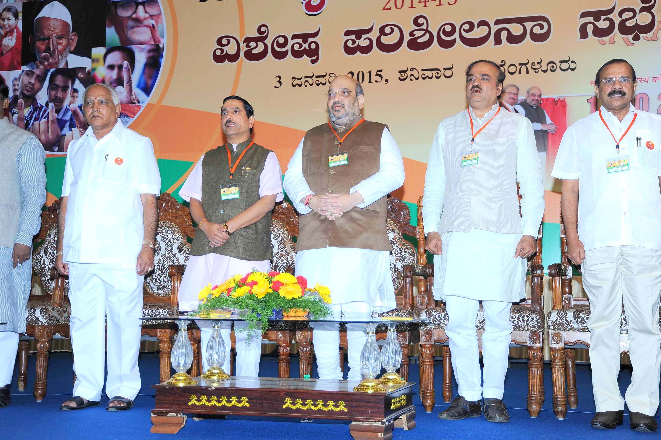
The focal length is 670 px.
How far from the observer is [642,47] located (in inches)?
222

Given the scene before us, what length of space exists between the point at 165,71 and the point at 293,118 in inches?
55.9

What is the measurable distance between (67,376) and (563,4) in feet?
17.0

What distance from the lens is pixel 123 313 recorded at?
3850 mm

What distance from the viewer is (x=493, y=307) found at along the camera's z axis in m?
3.53

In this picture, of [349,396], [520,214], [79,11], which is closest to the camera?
[349,396]

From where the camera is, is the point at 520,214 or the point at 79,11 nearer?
the point at 520,214

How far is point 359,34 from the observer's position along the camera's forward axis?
20.7 ft

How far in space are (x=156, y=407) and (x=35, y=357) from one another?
4.00 meters

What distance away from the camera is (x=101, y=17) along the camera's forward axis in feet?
22.5

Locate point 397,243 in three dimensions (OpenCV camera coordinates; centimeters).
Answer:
(47, 16, 470)

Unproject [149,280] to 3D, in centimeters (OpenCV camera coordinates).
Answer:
(-134, 45, 502)

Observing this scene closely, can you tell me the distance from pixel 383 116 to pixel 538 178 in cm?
279

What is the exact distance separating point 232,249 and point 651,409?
2.32m

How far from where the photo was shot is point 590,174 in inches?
139

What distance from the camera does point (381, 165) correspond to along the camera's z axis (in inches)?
147

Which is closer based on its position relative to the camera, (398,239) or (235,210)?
(235,210)

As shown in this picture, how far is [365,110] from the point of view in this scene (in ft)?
20.5

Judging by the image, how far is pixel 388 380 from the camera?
10.4 ft

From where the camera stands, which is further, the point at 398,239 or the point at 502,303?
the point at 398,239

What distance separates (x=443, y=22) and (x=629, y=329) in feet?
11.9

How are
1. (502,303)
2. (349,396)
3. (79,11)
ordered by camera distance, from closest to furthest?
(349,396) < (502,303) < (79,11)

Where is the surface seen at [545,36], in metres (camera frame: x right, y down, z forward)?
(1.88, -1.60, 5.88)
